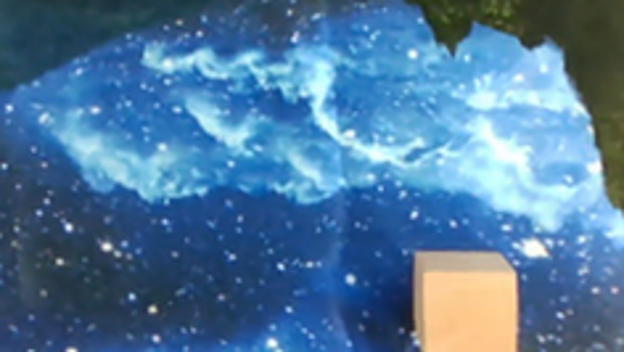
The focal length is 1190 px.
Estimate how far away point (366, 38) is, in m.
0.398
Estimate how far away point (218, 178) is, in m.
0.402
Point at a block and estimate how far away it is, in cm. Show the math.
Position in the image: (464, 279)
Endpoints: (416, 309), (516, 309)
Apparent span = 516 - 416 = 100 px
Actual span: about 3.2 cm
Distance from the camera = focal length * actual span / apparent span = 1190 * 3.2 / 100 = 38.1 cm
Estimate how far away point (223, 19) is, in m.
0.398
